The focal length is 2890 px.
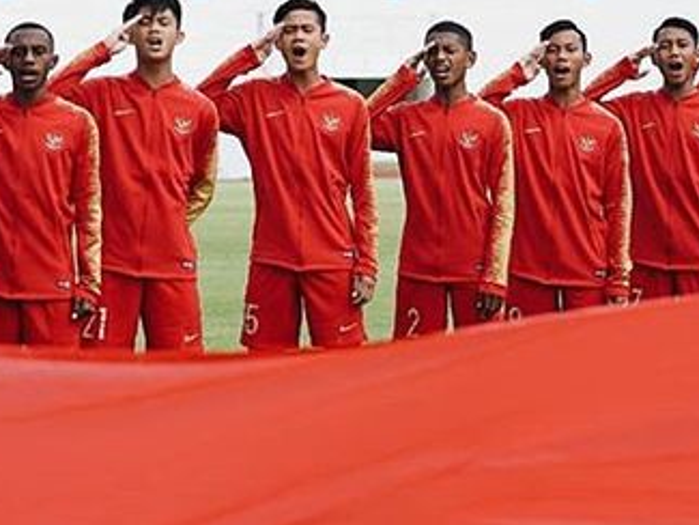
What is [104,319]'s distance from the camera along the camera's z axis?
10.1 m

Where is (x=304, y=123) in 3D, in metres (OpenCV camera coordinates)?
(-0.16, -0.49, 10.13)

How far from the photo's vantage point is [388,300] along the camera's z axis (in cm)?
1735

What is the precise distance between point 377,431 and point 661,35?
17.9 ft

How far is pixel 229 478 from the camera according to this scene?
5.09 metres

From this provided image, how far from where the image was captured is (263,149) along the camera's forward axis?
1020 cm

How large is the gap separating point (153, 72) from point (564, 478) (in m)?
5.30

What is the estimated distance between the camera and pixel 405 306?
10.4 meters

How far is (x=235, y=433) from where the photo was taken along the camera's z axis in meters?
5.13

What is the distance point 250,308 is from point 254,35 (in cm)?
3707

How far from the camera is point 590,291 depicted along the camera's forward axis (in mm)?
10473

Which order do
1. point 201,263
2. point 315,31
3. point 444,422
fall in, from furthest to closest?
point 201,263
point 315,31
point 444,422

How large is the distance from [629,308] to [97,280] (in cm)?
494

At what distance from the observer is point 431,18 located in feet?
161

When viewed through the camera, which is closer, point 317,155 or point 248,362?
point 248,362

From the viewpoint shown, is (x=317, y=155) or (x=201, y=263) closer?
(x=317, y=155)

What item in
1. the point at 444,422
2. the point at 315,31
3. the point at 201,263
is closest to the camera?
the point at 444,422

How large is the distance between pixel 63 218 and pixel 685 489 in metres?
5.24

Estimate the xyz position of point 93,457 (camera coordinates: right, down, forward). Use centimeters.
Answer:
(-46, 35, 518)

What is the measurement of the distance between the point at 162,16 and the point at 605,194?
69.1 inches

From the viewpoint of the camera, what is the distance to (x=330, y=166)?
400 inches

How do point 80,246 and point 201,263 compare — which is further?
point 201,263

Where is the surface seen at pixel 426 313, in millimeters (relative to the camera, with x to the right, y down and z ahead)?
(277, 180, 10324)
